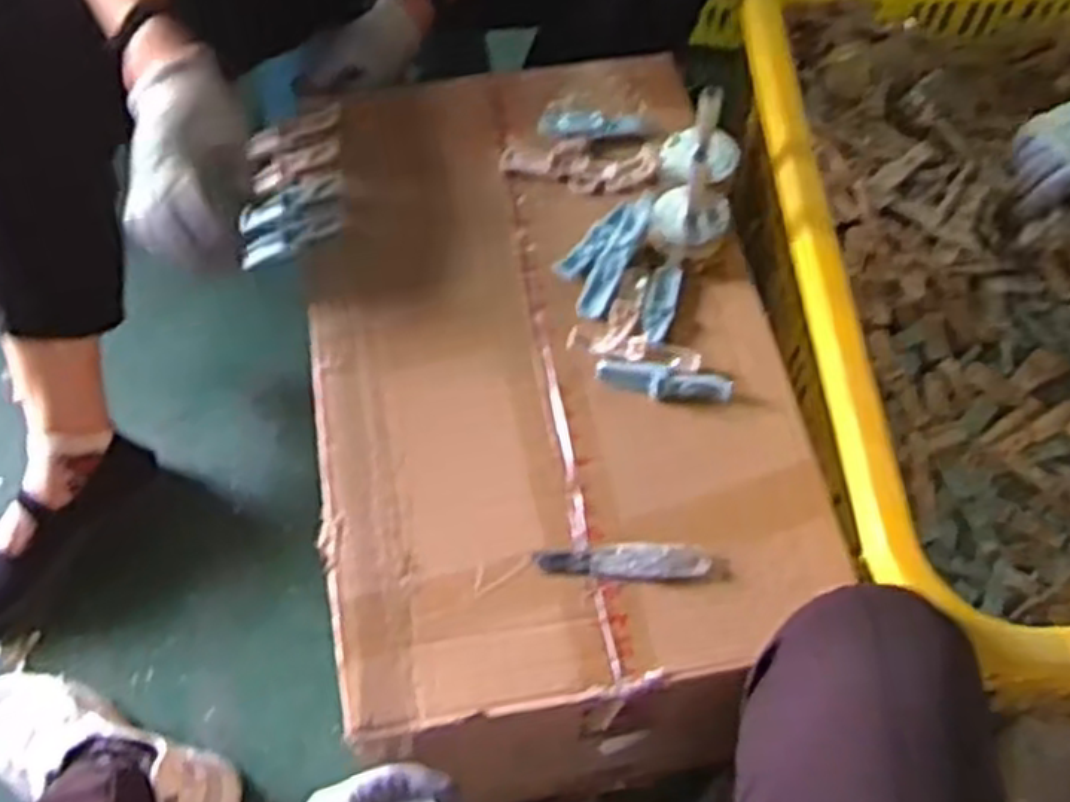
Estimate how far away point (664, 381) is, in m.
0.758
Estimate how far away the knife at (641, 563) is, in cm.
70.3
